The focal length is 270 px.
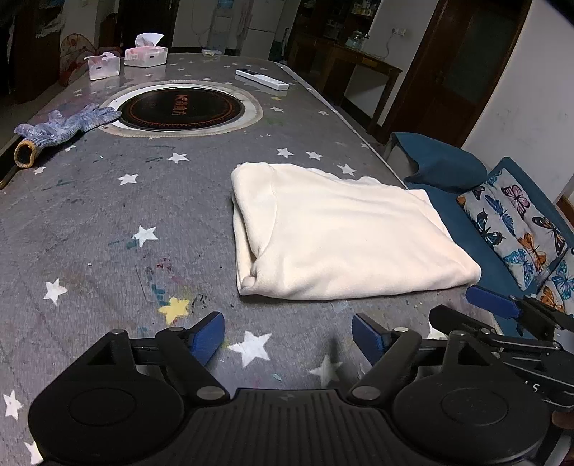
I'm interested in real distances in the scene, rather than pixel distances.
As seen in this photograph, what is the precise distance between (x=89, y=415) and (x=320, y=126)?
0.507 metres

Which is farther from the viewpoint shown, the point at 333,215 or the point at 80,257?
the point at 333,215

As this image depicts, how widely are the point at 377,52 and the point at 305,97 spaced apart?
2.388 meters

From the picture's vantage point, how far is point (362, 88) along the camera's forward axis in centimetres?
242.7

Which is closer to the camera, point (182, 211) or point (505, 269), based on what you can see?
point (182, 211)

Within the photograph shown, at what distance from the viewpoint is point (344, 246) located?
0.718ft

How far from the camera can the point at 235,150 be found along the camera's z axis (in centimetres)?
32.7

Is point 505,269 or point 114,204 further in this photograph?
point 505,269

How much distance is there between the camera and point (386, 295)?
0.230 m

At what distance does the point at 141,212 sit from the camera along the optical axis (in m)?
0.221

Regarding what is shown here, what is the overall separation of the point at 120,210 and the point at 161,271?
87mm

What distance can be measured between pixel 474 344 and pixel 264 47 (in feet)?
15.409

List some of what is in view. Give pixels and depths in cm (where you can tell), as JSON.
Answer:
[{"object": "white remote", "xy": [262, 79], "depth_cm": 55.7}, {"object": "grey star-patterned table", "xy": [108, 229], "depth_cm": 19.7}, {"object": "cream garment", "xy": [341, 237], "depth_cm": 22.7}, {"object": "blue knit glove", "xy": [65, 124]}, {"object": "round black cooktop", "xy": [181, 108], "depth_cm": 39.6}]

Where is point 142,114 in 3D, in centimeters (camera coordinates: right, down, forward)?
(-24.8, -23.4, 35.9)

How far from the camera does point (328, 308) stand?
207 mm

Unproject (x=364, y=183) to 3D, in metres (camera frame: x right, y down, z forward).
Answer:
(0.094, -0.085, 0.315)

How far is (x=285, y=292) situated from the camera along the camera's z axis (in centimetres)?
17.9

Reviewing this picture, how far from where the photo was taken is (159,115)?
364 mm
